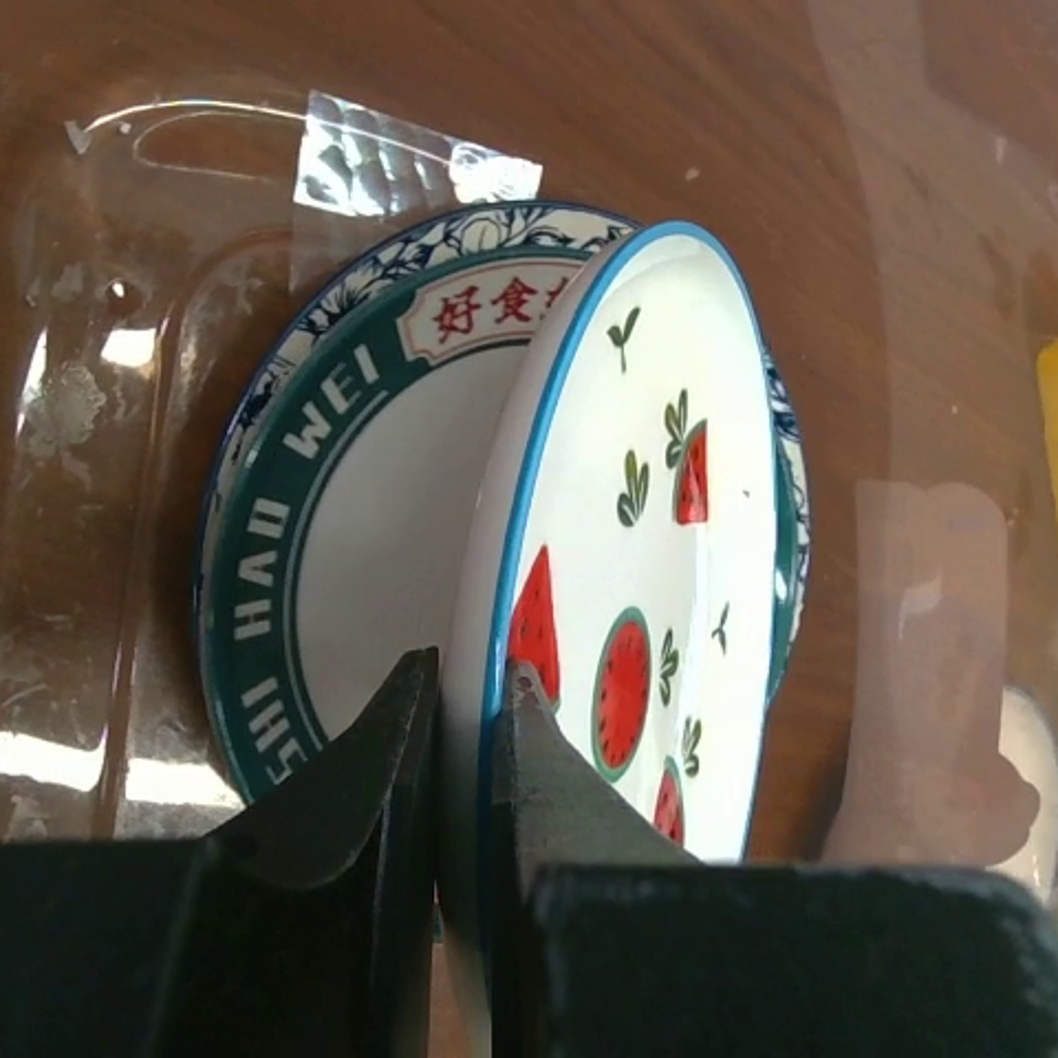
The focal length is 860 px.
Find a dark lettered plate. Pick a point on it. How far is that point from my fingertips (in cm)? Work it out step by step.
Where the fingertips would meet: pixel (471, 678), depth ~ 14.8 cm
Dark lettered plate: pixel (340, 552), depth ~ 22.0 cm
Ahead = object depth - fingertip depth = 22.0 - 14.8 = 7.2 cm
Right of the fingertips ~ -3.7 cm
Down from the fingertips ~ -2.0 cm
Distance = sqrt(ahead**2 + right**2 + down**2) = sqrt(7.2**2 + (-3.7)**2 + (-2.0)**2) = 8.3 cm
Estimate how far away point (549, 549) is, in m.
0.169
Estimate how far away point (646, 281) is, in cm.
19.0
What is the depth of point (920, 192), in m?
0.375
